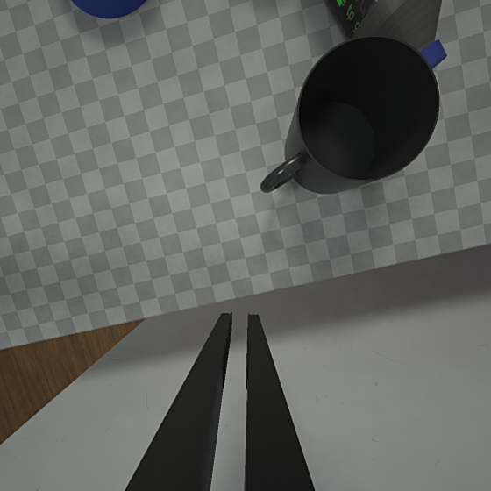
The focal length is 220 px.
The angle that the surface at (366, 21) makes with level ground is 68 deg.
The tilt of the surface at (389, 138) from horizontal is 89 deg.
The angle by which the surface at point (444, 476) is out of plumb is 0 deg.
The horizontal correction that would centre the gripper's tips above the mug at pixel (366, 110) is 0.154 metres.
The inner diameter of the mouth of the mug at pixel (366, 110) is 0.086 metres.
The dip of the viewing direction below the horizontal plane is 82 deg.
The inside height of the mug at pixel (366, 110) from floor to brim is 0.073 metres.
